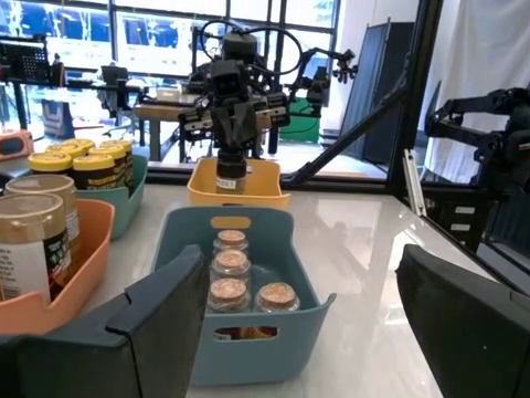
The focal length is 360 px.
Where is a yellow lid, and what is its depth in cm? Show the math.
Position in the image: (93, 161)
Opposite edges: (73, 163), (112, 161)
Size in pixels = √((112 - 73)² + (163 - 161)²) = 39 px
Physical size ≈ 4.7 cm
Distance from the camera = focal length · physical size / size in pixels = 360 · 4.7 / 39 = 43.4 cm
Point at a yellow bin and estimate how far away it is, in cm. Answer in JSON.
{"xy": [262, 178], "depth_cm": 59.7}
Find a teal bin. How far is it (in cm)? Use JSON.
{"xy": [269, 359], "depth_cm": 27.8}
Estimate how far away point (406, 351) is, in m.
0.351
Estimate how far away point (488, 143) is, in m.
0.764
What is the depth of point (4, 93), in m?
3.268
